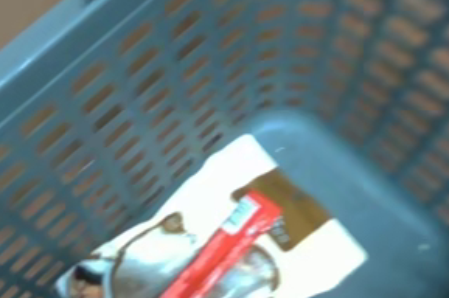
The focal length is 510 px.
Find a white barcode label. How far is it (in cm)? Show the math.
Location: (246, 208)
Opposite edges: (225, 232), (252, 200)
Size in the image = √((252 - 225)² + (232 - 200)²) = 42 px
Real size ≈ 3.6 cm
Distance = focal length · real size / size in the image = 510 · 3.6 / 42 = 43.7 cm
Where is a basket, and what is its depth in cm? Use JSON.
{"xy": [424, 45], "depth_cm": 31.3}
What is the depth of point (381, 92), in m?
0.373
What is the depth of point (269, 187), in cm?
44.6
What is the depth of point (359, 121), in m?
0.416
